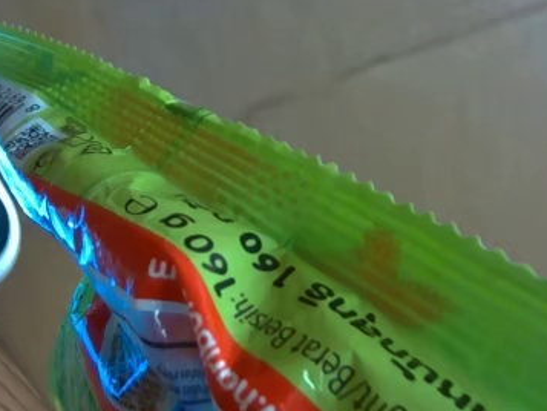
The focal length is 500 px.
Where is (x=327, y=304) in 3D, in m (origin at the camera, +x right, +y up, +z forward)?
(0.008, -0.015, 0.079)

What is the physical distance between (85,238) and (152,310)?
0.020 m

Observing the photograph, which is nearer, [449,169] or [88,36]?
[88,36]

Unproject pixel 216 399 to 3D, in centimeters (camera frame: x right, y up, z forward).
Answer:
(-0.8, -2.8, 7.1)

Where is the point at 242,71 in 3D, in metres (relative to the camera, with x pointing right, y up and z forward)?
(-0.015, 0.064, 0.235)

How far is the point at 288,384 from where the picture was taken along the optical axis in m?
0.071

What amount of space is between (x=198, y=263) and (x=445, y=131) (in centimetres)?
21.1

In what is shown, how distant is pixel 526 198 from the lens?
0.283 metres

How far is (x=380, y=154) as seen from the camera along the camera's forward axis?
26.1 cm

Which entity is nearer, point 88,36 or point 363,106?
point 88,36

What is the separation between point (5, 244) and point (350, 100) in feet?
0.547

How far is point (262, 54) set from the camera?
233mm

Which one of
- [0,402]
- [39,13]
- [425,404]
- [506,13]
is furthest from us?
[0,402]

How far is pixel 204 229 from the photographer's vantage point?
8.6 cm

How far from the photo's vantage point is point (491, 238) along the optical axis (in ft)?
0.956

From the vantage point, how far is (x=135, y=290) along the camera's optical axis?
0.273ft

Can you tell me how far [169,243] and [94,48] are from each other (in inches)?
6.86

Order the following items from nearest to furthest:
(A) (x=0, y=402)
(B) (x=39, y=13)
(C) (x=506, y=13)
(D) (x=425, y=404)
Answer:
(D) (x=425, y=404) → (B) (x=39, y=13) → (C) (x=506, y=13) → (A) (x=0, y=402)

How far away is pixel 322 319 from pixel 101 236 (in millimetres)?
41

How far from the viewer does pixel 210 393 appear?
0.238ft

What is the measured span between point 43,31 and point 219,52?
3.18 inches

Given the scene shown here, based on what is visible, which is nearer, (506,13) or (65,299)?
(506,13)

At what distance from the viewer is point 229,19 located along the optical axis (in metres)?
0.225
